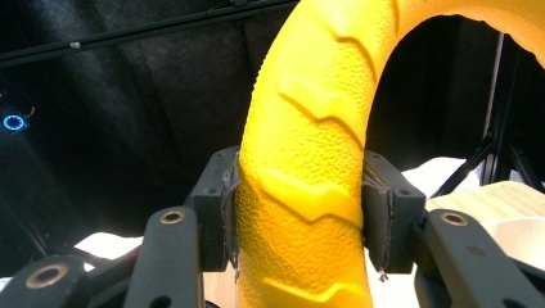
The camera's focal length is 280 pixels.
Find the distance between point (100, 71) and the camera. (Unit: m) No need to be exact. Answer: Around 0.99 m.
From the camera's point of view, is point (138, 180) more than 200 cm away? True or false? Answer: False.
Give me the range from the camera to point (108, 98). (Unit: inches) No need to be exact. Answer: Around 41 in.
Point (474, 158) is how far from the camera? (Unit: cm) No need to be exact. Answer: Around 123 cm.
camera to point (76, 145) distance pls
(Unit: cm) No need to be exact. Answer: Around 112 cm.
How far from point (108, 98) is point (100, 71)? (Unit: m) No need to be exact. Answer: Around 0.10 m.
